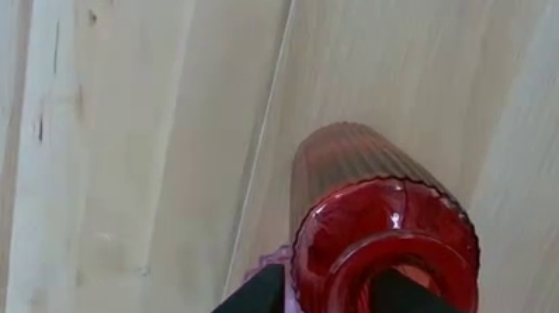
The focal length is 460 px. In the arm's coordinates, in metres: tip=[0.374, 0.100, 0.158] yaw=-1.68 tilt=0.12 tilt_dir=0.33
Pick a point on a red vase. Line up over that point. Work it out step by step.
Red vase: pixel (385, 253)
Where the gripper would land: (333, 284)
Offset right in the image: about 0.011 m
Offset up in the image: about 0.010 m
Image right, in the arm's axes = (cos(yaw), sin(yaw)) = (cos(-1.68), sin(-1.68)) = (-0.109, -0.994)
Image up, in the arm's axes = (-sin(yaw), cos(yaw)) = (0.994, -0.109)
Move = offset right * image right + offset up * image up = 0.011 * (-0.109, -0.994) + 0.010 * (0.994, -0.109) = (0.009, -0.012) m
New position = tip + move = (0.374, 0.100) + (0.009, -0.012) = (0.383, 0.088) m
Distance to move = sqrt(0.009^2 + (-0.012)^2) = 0.015 m
Lined up before moving (within 0.02 m)? 0.015 < 0.02, so yes
